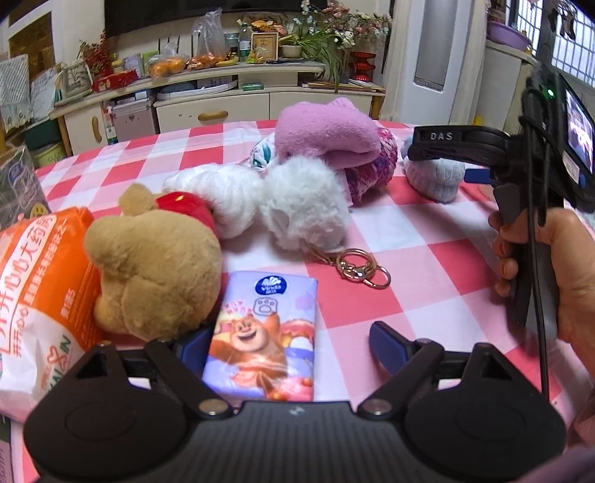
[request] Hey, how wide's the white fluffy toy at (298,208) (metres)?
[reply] I'd put it at 0.060 metres.
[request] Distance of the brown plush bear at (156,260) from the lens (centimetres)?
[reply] About 10.7 centimetres from the camera.
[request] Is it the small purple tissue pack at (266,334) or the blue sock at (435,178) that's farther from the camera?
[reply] The blue sock is further.
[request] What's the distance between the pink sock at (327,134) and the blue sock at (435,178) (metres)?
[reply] 0.131 metres or so.
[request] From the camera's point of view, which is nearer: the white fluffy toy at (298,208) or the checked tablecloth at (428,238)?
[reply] The white fluffy toy, it seems.
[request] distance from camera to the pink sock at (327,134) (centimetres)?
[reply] Its depth is about 19.9 centimetres.
